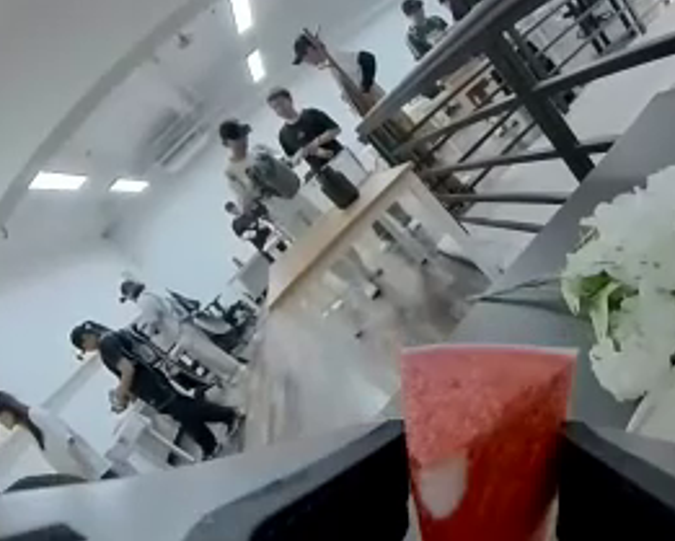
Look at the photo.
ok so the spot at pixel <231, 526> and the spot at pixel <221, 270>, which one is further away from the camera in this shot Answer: The spot at pixel <221, 270>
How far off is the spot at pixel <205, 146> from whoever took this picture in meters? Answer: Roughly 6.65 metres
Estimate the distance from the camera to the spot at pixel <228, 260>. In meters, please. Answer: Roughly 7.03 metres
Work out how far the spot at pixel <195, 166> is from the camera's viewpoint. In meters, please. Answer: Roughly 6.71 metres
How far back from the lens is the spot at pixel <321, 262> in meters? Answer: Roughly 1.56 metres
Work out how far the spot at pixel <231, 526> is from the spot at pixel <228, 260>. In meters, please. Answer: Roughly 7.20 metres
